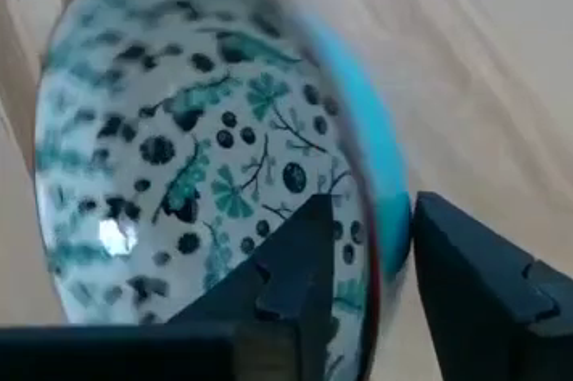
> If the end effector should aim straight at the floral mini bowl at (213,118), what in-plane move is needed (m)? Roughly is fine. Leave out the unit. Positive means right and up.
-0.04, +0.01
